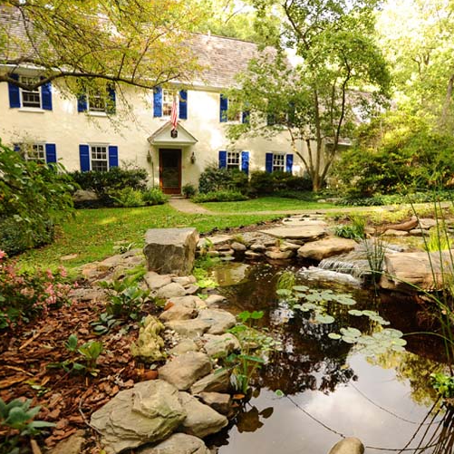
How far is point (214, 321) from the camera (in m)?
3.516
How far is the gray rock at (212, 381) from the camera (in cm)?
263.3
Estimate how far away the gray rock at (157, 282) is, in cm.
447.9
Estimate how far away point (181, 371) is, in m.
2.610
